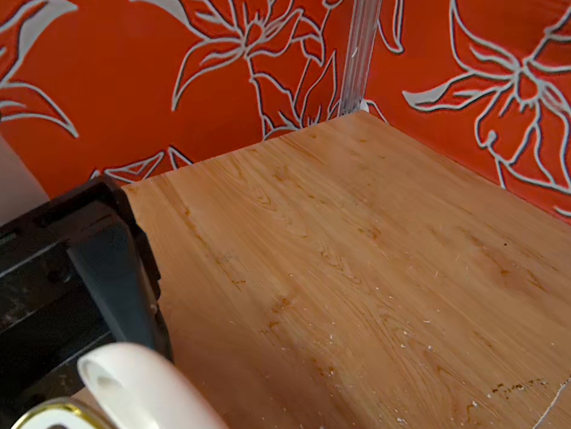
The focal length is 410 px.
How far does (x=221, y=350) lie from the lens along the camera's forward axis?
41.5 cm

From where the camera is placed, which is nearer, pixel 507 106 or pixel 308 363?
pixel 308 363

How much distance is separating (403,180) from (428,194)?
0.05 metres

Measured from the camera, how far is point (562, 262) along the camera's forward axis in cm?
56.4

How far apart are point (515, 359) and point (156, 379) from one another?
0.45 metres

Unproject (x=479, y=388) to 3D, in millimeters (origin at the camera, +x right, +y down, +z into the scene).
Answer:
(187, 161, 411)

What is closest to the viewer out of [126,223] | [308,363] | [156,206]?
[126,223]

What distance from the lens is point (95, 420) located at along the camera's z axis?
89mm

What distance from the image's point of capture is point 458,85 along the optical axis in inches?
29.16

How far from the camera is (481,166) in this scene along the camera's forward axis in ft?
2.44

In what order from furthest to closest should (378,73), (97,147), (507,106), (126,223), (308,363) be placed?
(378,73), (507,106), (97,147), (308,363), (126,223)

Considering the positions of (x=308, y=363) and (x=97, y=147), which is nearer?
(x=308, y=363)

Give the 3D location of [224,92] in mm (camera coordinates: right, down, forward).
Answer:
(-115, -201, 738)

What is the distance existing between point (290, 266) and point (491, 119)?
0.42 meters

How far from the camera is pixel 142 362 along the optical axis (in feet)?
0.29

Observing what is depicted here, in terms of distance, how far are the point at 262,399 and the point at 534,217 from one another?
482 mm

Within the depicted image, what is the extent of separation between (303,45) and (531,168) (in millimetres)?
431

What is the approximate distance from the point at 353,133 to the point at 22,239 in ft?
2.39

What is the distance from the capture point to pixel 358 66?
2.901ft

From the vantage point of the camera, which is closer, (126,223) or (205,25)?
(126,223)

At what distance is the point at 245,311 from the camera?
45.8 cm

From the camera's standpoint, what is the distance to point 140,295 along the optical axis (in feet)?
0.41

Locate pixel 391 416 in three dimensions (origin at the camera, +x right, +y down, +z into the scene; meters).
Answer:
(0.096, 0.177, 0.379)
